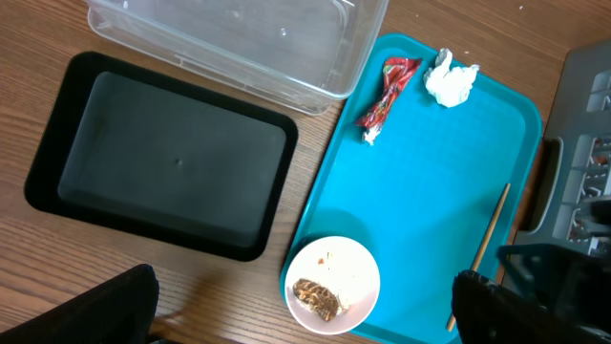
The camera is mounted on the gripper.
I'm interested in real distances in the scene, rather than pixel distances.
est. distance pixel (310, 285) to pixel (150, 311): 33.5 cm.
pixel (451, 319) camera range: 45.7 cm.
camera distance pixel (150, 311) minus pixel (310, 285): -31.3 cm.
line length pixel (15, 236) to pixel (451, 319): 58.1 cm.
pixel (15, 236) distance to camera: 35.9 cm.
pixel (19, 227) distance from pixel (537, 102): 74.3 cm.
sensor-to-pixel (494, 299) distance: 7.6 cm.
